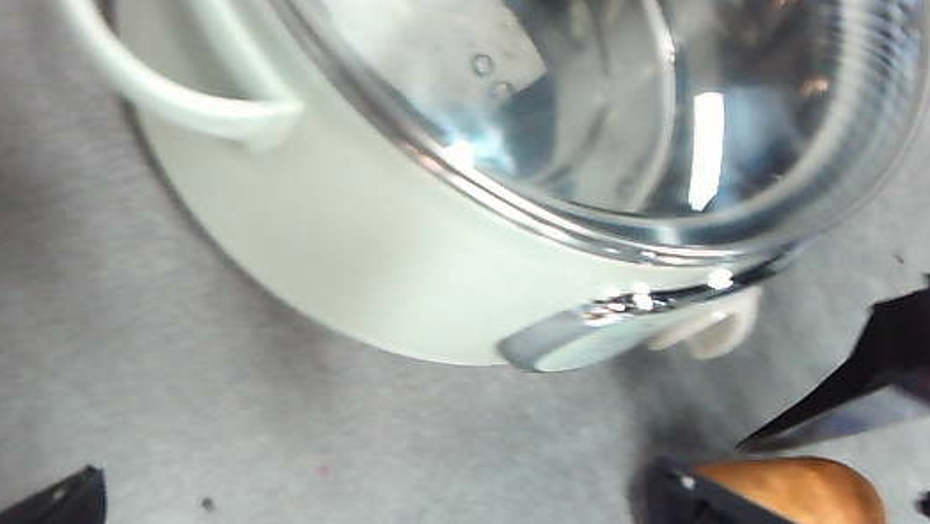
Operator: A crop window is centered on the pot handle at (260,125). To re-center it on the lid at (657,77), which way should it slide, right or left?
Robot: right
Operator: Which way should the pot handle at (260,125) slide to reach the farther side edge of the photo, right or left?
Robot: right
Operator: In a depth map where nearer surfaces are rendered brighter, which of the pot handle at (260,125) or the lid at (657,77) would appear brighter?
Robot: the pot handle
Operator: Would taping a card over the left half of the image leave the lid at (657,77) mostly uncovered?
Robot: yes
